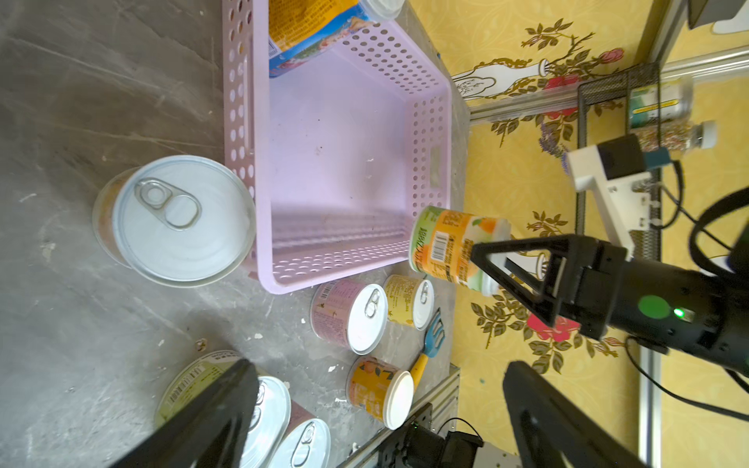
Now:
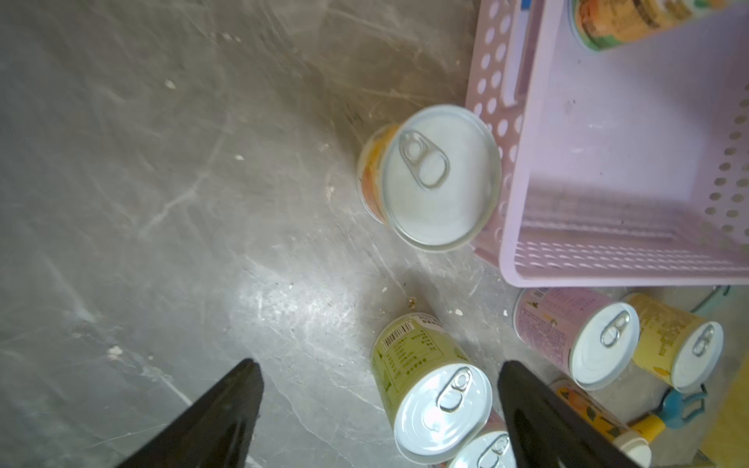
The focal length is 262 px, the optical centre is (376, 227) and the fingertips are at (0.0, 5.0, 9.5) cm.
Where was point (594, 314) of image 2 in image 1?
[356, 297]
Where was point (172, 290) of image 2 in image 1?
out of view
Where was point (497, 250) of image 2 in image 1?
[257, 269]
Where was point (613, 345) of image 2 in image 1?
[374, 315]
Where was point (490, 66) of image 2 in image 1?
[236, 120]
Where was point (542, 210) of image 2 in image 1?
[315, 229]
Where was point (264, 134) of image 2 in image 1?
out of view
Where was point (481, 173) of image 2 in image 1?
[237, 209]
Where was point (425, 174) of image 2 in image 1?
[173, 216]
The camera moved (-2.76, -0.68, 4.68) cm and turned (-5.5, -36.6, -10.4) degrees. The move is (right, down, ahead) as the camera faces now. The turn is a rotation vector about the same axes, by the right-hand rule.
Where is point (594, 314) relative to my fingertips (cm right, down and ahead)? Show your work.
Match in image 1: (356, 297)
Lens distortion: small
Corrected for the turn = (356, 297) rotated by (5.5, 36.6, 10.4) degrees = (525, 290)
Shift in x = 525 - 594 = -69 px
Pixels from centre = 525 - 376 = 149 px
Depth = (focal length * move right - pixels from centre * move ahead) / shift = (262 * (-2.76) - 149 * 4.68) / (-69) = (-723.12 - 697.32) / (-69) = -1420.44 / (-69) = 20.6 cm
Right of the camera ~ 17.3 cm
Down from the camera ~ 6.5 cm
Offset = (right, down, depth) - fingertips = (17.3, 6.5, 20.6) - (0.0, 5.0, 9.5) = (17.3, 1.5, 11.1) cm
If I closed now, would that point be between the fingertips? no
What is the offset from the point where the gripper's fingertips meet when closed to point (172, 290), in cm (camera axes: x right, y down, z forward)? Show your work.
Match in image 1: out of view, so can't triangulate
Depth by eye ~ 17.3 cm
Right of the camera ~ -13.5 cm
Down from the camera ~ 4.0 cm
Offset = (right, down, depth) - fingertips = (-13.5, 4.0, 17.3) - (0.0, 5.0, 9.5) = (-13.5, -1.0, 7.8) cm
If I closed now, would that point be between the fingertips? no
